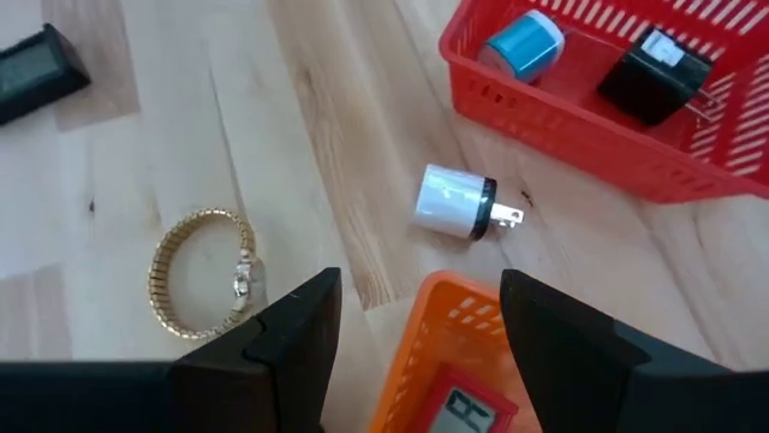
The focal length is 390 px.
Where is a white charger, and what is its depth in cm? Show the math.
Position in the image: (458, 201)
Edge pixels: (418, 192), (521, 221)
Size in the image = √((521 − 418)² + (221 − 192)²) = 107 px
Physical size ≈ 5.2 cm
Depth = focal length × physical size / size in the image = 390 × 5.2 / 107 = 19.0 cm
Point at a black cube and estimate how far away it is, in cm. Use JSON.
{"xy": [656, 73], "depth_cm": 19.3}
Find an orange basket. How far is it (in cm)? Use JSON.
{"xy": [451, 354], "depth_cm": 18.6}
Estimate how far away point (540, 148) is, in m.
0.213
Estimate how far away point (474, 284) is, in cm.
14.0
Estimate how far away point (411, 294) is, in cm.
19.6
